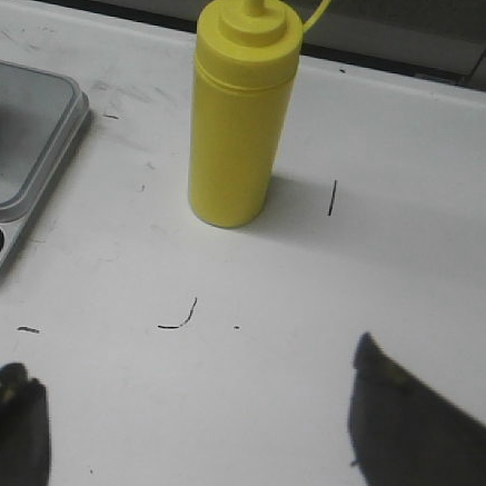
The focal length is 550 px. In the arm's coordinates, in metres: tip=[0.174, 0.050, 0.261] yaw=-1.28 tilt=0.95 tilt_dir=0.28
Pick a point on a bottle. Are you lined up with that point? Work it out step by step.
Bottle: pixel (248, 45)
Going straight down, the gripper lands: below the image
Error right in the image ≈ 0.032 m
Error up in the image ≈ 0.222 m
Image right, in the arm's axes = (cos(yaw), sin(yaw)) = (cos(-1.28), sin(-1.28)) = (0.287, -0.958)
Image up, in the arm's axes = (-sin(yaw), cos(yaw)) = (0.958, 0.287)
Move = error right × image right + error up × image up = 0.032 × (0.287, -0.958) + 0.222 × (0.958, 0.287) = (0.222, 0.033) m
Goal = tip + move = (0.174, 0.050) + (0.222, 0.033) = (0.396, 0.083) m
Distance to move = √(0.222² + 0.033²) = 0.224 m
Lined up (within 0.02 m)? 0.224 ≥ 0.02, so no
